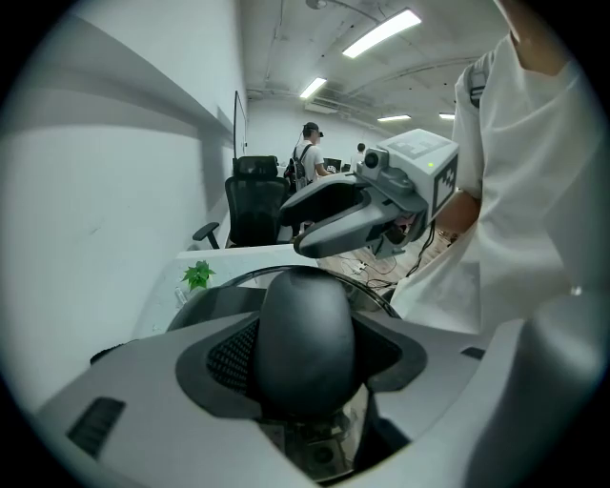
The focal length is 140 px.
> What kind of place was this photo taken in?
It was taken in an indoor room that looks like an office or workspace, with white walls.
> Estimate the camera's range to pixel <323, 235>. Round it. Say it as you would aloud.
Eleven centimetres.
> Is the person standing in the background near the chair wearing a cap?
Yes, a dark cap.
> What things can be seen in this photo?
There are grey grippers, a small camera on a white block-shaped mount, a black office chair, a green plant, people and ceiling lights.
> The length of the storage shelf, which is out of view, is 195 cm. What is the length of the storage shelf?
The storage shelf is 195 cm long.
